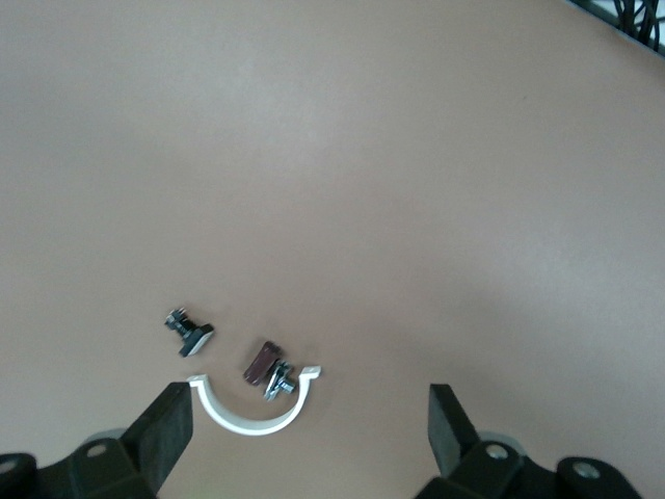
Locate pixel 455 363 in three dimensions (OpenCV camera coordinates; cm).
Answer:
(17.0, 15.5, 57.1)

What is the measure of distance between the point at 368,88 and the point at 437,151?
0.122m

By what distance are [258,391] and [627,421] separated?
1.738 ft

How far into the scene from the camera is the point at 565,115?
50.9 cm

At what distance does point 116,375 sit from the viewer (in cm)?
61.7

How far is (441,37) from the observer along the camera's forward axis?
1.663 ft

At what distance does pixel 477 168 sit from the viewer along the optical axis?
1.732ft

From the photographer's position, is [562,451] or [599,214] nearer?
[599,214]

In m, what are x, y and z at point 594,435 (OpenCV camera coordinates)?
(0.370, 0.259, 0.571)

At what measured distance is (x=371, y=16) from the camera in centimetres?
51.0

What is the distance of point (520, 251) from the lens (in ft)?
1.770

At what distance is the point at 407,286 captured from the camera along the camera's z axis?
559mm

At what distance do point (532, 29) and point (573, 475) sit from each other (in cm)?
55.5

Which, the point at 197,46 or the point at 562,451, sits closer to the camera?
the point at 197,46

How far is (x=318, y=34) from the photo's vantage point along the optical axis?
1.701ft

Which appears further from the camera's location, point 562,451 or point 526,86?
point 562,451

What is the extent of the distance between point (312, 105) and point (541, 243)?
35.7 cm

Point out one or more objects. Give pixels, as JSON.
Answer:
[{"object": "half-ring", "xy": [255, 426]}]
